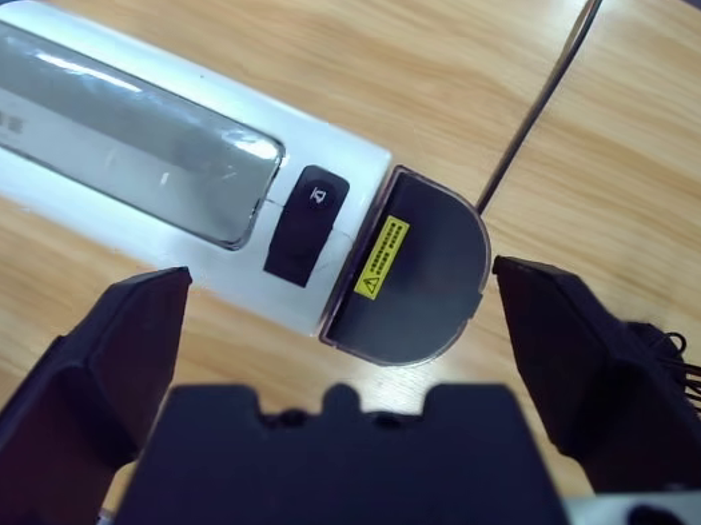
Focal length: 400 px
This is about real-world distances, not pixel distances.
range pixel (50, 102) to pixel (319, 294) = 137 mm
range pixel (314, 54) to pixel (245, 191) = 285 mm
range pixel (690, 214) to pixel (670, 159) = 55 mm
pixel (537, 168) distance from lens = 385 mm
